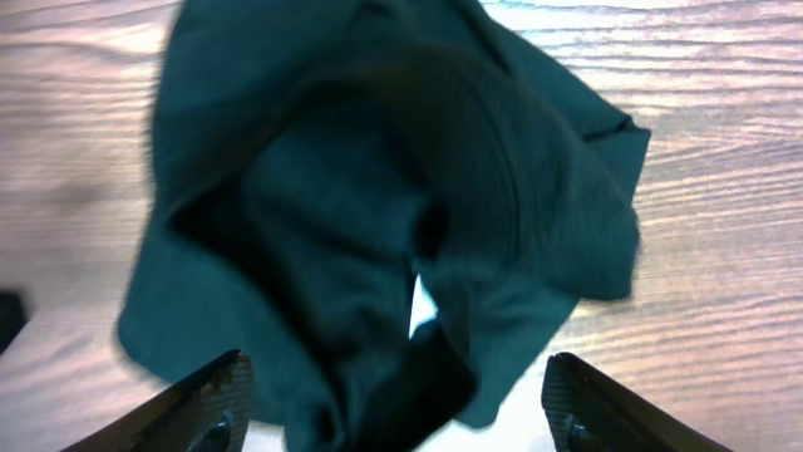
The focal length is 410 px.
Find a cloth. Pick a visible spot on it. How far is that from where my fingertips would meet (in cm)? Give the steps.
Where the fingertips would meet: pixel (397, 373), depth ≈ 9.5 cm
Cloth: pixel (385, 150), depth ≈ 20.2 cm
Forward = object depth - fingertip depth = 20.2 - 9.5 = 10.7 cm
Right of the fingertips ≈ -0.6 cm
Down from the fingertips ≈ -7.2 cm
Straight-line distance = √(forward² + right² + down²) = √(10.7² + (-0.6)² + (-7.2)²) = 12.9 cm
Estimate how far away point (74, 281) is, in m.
0.229
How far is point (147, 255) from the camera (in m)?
0.224
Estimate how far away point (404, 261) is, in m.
0.222
